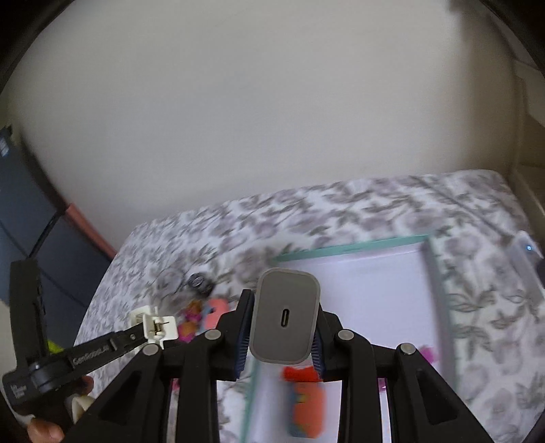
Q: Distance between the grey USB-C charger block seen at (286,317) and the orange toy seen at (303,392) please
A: My estimate is 15.7cm.
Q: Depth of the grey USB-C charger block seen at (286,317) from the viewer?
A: It's roughly 9.2cm from the lens.
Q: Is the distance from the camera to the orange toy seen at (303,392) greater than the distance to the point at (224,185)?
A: no
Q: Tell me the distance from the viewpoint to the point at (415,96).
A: Close to 25.1cm.
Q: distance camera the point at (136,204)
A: 74.2cm.
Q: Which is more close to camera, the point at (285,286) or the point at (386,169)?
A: The point at (285,286) sits closer.
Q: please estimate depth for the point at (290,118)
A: Maybe 36.3cm.
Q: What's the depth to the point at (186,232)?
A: I'd say 53.8cm.
